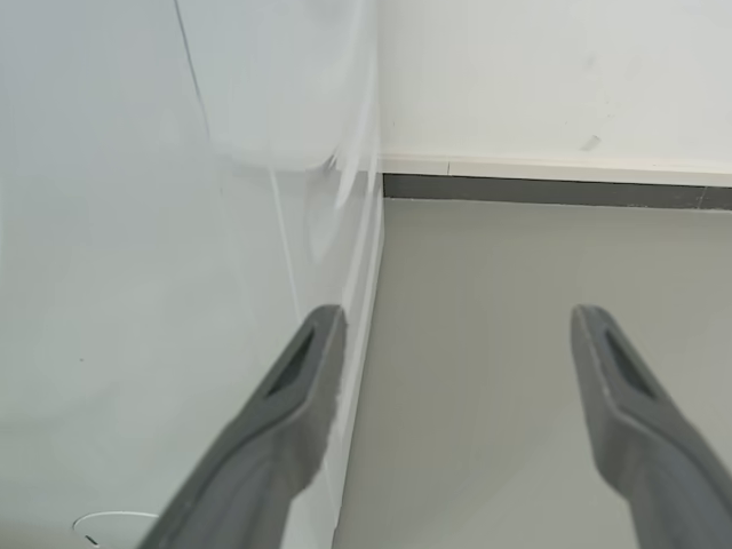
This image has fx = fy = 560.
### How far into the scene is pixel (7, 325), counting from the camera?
around 26.7 centimetres

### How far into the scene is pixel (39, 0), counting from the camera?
around 17.0 centimetres

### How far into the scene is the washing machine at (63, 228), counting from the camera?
around 22.5 centimetres

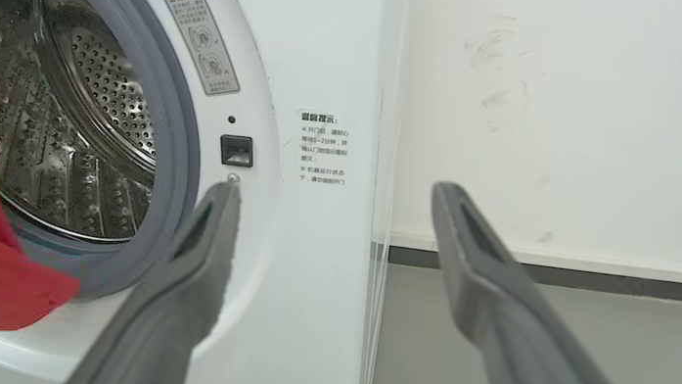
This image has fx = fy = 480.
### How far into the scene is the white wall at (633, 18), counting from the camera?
around 76.8 centimetres

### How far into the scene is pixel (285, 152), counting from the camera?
around 30.6 centimetres

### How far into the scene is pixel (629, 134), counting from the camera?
around 84.6 centimetres

